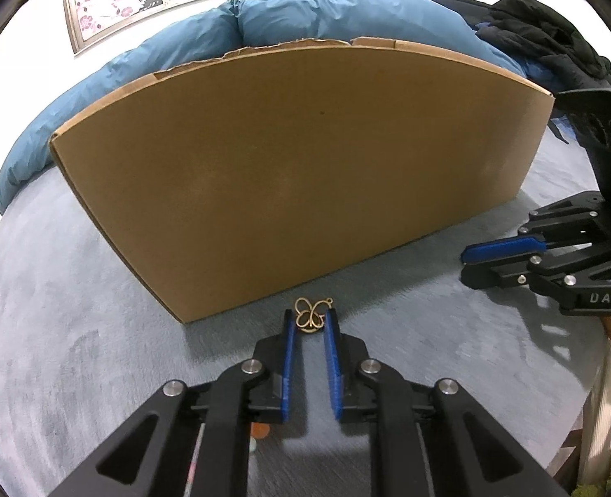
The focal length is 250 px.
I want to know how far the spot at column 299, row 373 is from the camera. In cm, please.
The z-distance from the camera to the spot at column 299, row 373 is 10.2 centimetres.
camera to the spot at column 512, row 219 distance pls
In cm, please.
From the viewpoint of this photo, the spot at column 512, row 219 is 15.8 centimetres away.
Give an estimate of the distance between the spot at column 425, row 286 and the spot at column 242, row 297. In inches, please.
A straight line from the spot at column 425, row 286 to the spot at column 242, row 297 would be 3.8 inches long.
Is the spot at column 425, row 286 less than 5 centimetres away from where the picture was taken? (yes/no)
No
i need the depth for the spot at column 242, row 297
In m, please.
The estimated depth of the spot at column 242, row 297 from the camera is 0.122 metres.
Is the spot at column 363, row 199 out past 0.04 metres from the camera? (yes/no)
Yes
